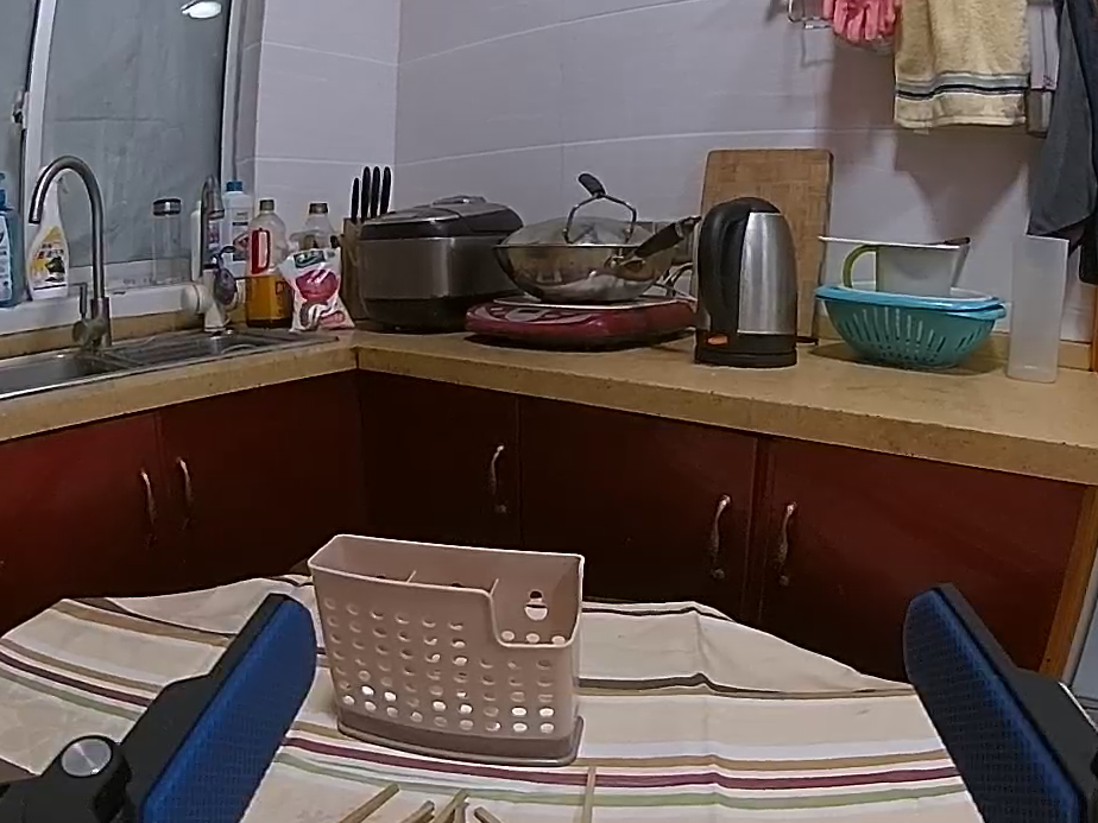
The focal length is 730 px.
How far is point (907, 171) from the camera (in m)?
1.18
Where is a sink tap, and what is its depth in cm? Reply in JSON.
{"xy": [92, 333], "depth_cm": 111.8}
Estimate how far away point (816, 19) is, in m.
1.21
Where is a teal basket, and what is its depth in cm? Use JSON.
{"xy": [890, 328], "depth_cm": 98.7}
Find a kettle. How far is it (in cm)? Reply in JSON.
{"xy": [745, 247], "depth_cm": 95.0}
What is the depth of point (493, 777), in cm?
45.8
